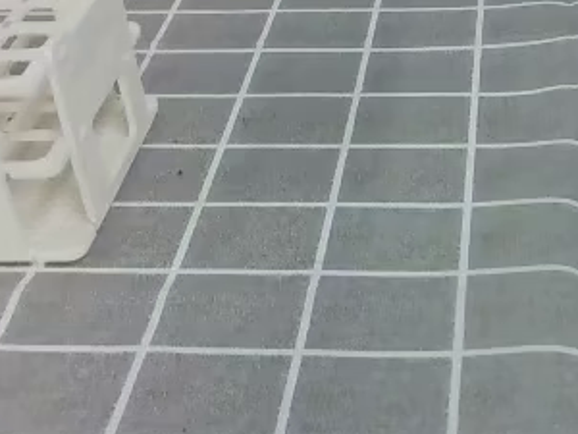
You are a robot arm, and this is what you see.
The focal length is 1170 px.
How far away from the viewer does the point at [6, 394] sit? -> About 34.6 cm.
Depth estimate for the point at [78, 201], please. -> About 40.0 cm.
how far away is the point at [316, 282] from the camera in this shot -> About 37.4 cm.
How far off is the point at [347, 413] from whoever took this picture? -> About 32.3 cm.
